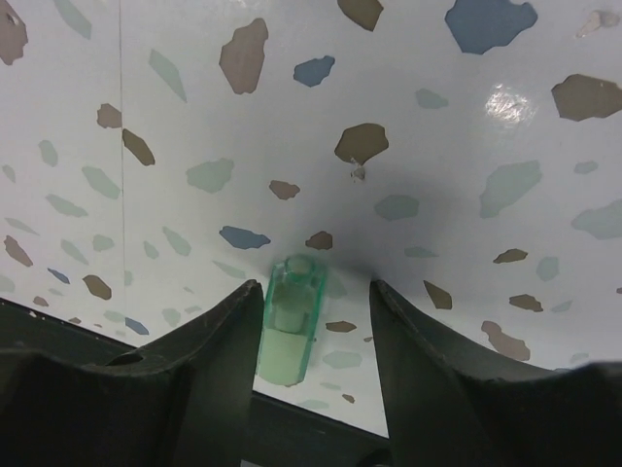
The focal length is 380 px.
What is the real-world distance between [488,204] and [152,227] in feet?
0.409

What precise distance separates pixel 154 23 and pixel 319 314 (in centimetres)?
12.2

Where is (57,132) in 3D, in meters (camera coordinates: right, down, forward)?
(-0.090, -0.037, 0.131)

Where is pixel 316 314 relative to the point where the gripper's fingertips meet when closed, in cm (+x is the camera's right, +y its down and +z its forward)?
(0.0, 1.3, 0.6)

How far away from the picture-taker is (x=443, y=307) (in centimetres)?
15.1

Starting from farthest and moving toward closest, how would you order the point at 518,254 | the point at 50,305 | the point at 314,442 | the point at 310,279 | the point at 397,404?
the point at 314,442 → the point at 50,305 → the point at 310,279 → the point at 518,254 → the point at 397,404

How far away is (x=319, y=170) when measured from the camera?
12.0 centimetres

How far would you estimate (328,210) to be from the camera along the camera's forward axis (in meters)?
0.130

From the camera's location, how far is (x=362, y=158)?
0.374 ft

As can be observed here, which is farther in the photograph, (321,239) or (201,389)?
(321,239)

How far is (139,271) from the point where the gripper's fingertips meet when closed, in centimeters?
8.6

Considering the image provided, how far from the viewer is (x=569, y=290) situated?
5.20 inches

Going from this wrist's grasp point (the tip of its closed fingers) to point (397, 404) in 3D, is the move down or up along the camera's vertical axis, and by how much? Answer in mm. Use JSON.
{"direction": "down", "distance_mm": 23}

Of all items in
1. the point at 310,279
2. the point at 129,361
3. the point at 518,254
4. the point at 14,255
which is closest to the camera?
the point at 129,361

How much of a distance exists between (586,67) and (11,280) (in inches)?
10.43

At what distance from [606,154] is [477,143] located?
33 mm

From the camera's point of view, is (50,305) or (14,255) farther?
(50,305)

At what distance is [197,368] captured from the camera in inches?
2.76

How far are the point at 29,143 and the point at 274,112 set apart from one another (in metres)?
0.096

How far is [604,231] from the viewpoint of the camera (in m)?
0.114

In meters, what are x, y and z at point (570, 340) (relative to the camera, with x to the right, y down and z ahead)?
(0.099, 0.040, 0.149)

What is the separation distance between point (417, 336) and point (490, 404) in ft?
0.124

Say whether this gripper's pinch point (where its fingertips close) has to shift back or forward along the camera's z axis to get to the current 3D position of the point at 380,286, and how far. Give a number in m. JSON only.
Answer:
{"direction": "back", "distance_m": 0.020}

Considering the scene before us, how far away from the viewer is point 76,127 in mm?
128

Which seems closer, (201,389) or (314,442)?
(201,389)

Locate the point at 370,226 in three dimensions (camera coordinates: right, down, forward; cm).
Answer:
(1.8, -0.4, 13.1)

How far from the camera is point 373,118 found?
0.105 meters
